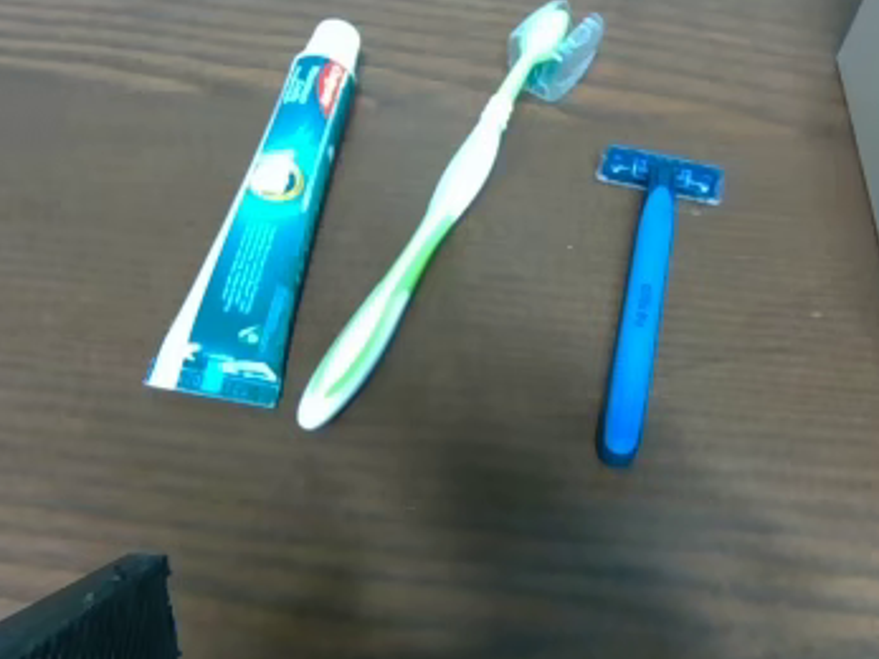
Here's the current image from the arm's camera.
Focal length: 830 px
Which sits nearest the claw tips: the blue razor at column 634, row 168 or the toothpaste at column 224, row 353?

The toothpaste.

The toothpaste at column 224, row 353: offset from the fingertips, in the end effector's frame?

Left 3.4 inches, down 1.4 inches, forward 4.7 inches.

